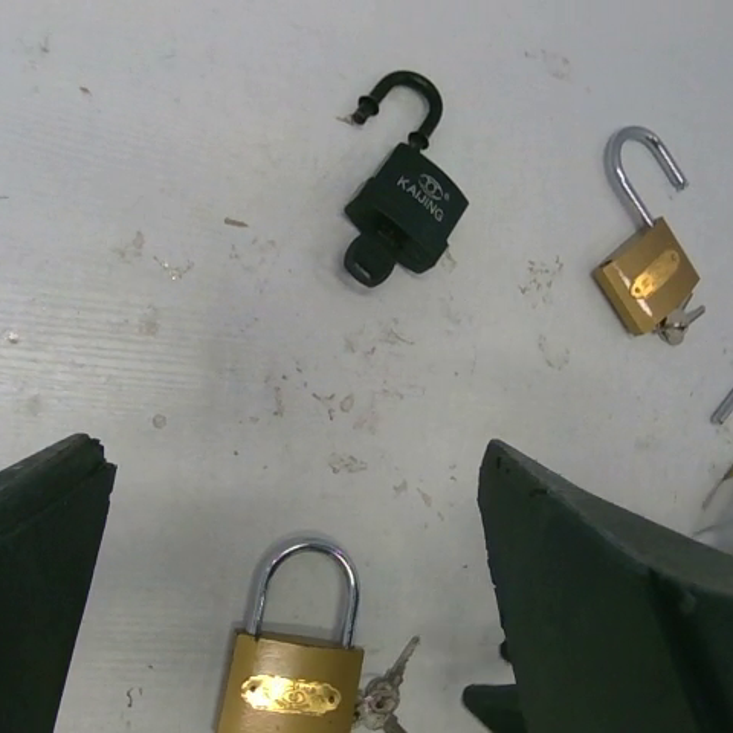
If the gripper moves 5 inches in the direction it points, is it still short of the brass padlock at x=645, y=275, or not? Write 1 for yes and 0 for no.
1
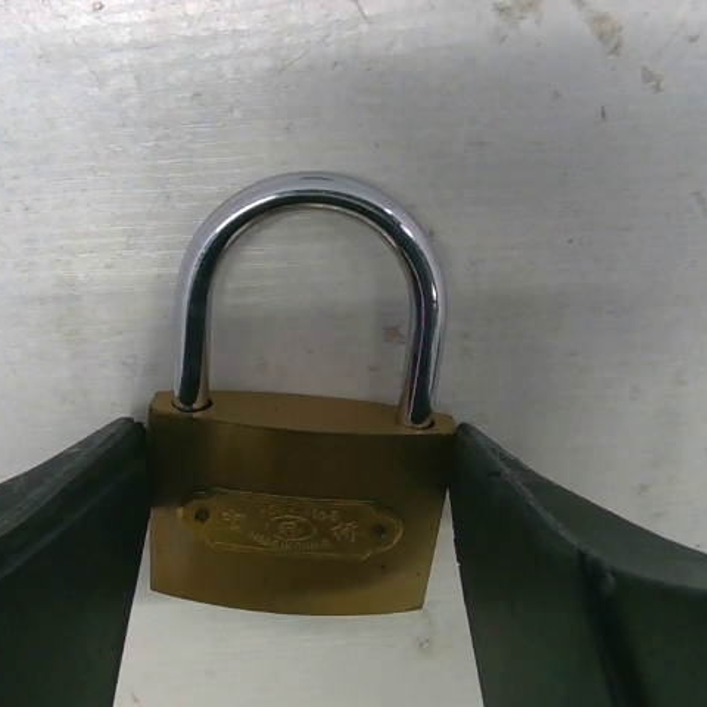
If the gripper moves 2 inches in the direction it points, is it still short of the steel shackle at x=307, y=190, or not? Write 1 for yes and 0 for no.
0
